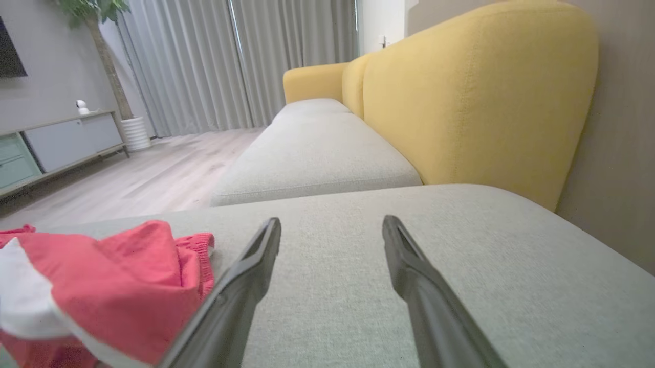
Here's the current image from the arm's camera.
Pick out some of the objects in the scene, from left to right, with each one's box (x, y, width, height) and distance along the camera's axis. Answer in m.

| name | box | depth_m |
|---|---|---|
| gray curtain | [119, 0, 238, 136] | 3.311 |
| yellow and gray sofa | [211, 0, 387, 211] | 0.483 |

